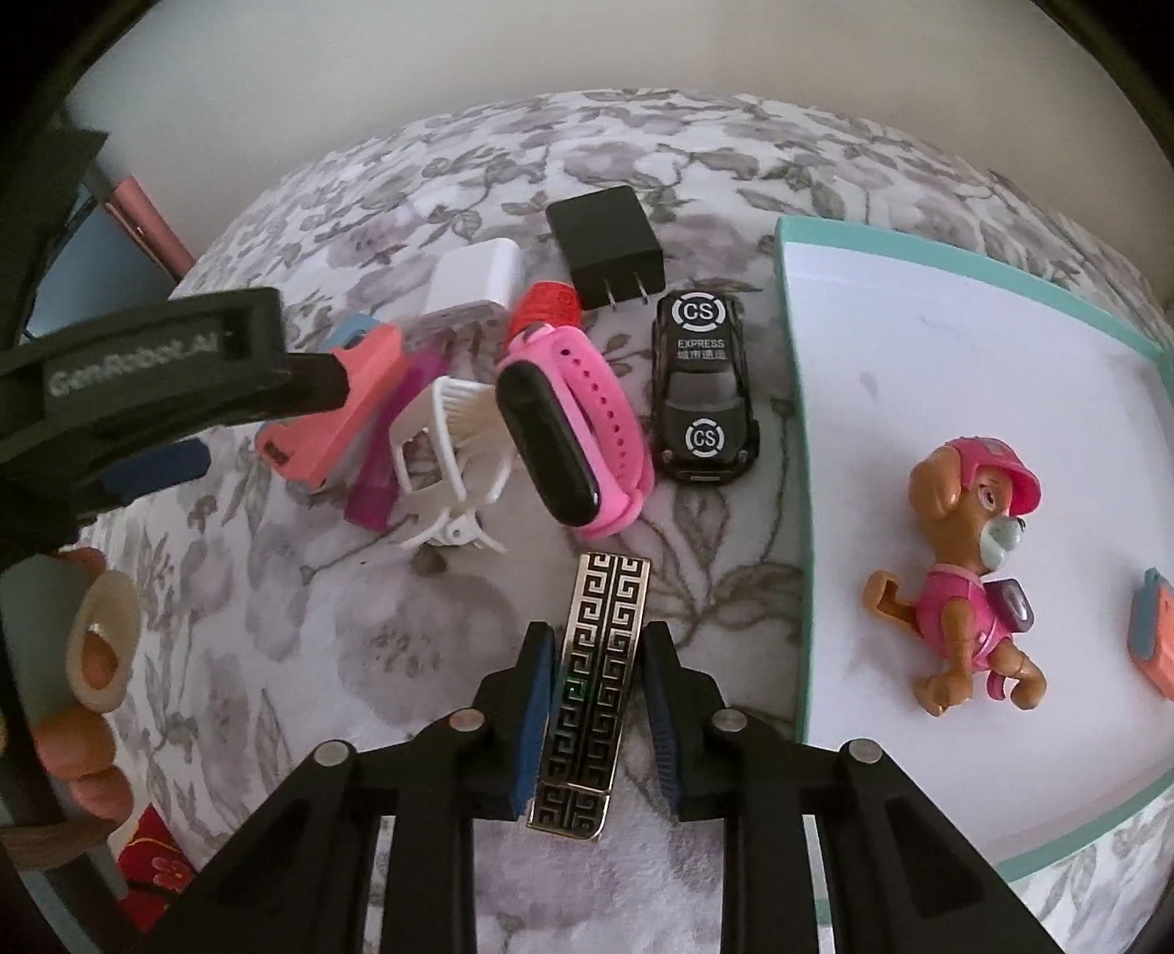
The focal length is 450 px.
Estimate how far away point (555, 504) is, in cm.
11.1
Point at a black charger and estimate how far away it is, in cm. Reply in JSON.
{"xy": [606, 243], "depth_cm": 15.3}
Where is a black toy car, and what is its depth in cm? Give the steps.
Pixel: (705, 390)
Edge pixels: (652, 390), (748, 384)
Size in the image = √((748 - 652)² + (390 - 384)²) = 96 px
True size ≈ 2.9 cm
Distance = focal length · true size / size in the image = 450 · 2.9 / 96 = 13.6 cm
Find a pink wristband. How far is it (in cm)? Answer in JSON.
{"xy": [588, 434], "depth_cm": 10.9}
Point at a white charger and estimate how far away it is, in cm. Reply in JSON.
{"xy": [478, 283], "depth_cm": 15.7}
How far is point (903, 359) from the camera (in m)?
0.137
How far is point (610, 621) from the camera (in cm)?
11.7
